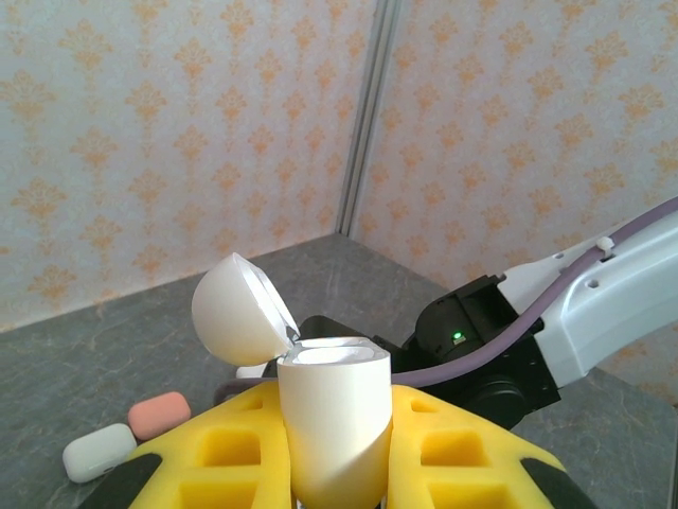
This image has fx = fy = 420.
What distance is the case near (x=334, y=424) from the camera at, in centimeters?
6.7 centimeters

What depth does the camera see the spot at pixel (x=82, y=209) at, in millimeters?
570 millimeters

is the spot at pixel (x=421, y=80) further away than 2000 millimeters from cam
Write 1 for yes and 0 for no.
0

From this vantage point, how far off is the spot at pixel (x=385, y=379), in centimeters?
7.1 centimeters

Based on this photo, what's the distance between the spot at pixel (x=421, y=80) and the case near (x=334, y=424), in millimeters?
872 millimeters

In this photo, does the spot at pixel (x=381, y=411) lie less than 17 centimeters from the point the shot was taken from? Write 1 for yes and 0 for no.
1

